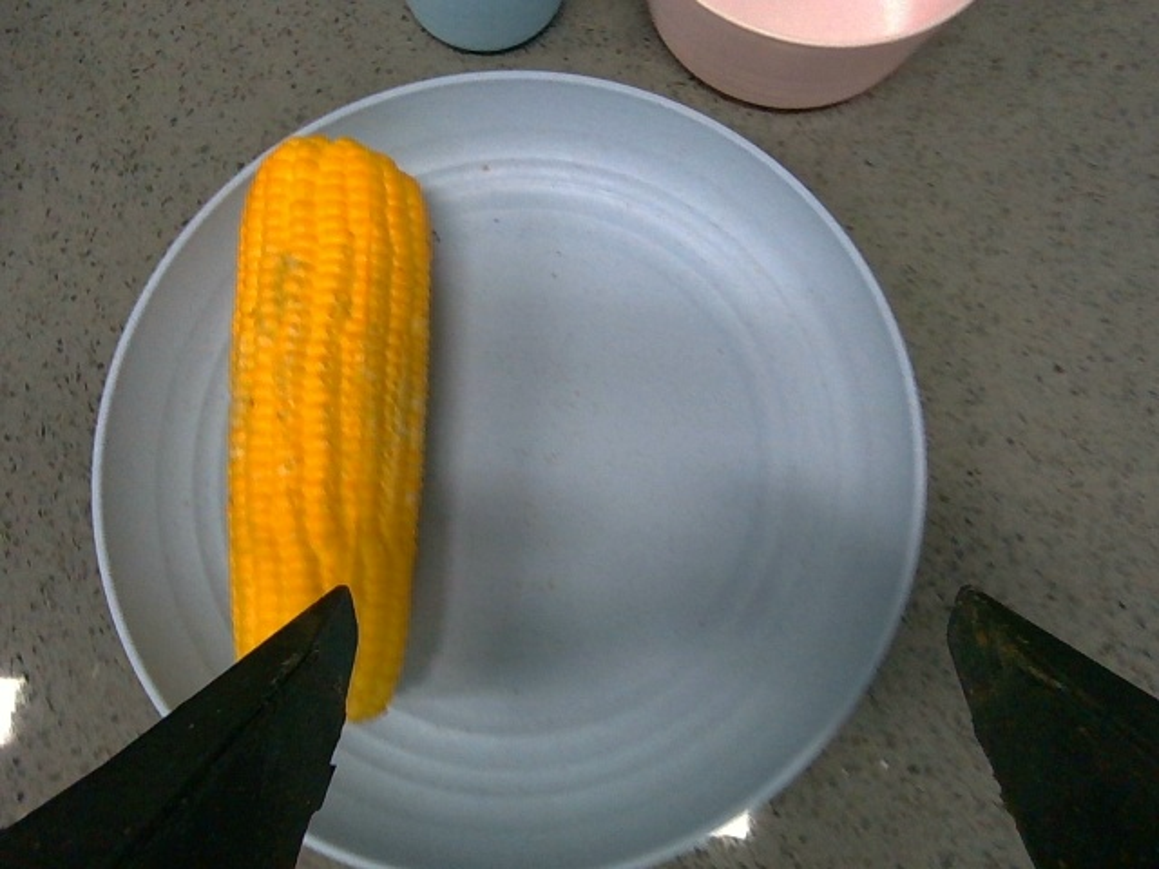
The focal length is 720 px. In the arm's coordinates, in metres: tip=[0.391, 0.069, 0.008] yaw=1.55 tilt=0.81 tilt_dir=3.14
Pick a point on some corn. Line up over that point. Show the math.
Corn: pixel (332, 308)
Where the gripper would land: (612, 628)
Error right in the image ≈ -0.071 m
Error up in the image ≈ 0.074 m
Image right, in the arm's axes = (cos(yaw), sin(yaw)) = (cos(1.55), sin(1.55)) = (0.021, 1.000)
Image up, in the arm's axes = (-sin(yaw), cos(yaw)) = (-1.000, 0.021)
Move = error right × image right + error up × image up = -0.071 × (0.021, 1.000) + 0.074 × (-1.000, 0.021) = (-0.075, -0.069) m
New position = tip + move = (0.391, 0.069) + (-0.075, -0.069) = (0.316, 0.000) m
Distance to move = √((-0.075)² + (-0.069)²) = 0.102 m
Lined up to begin with (within 0.02 m)? 0.102 ≥ 0.02, so no
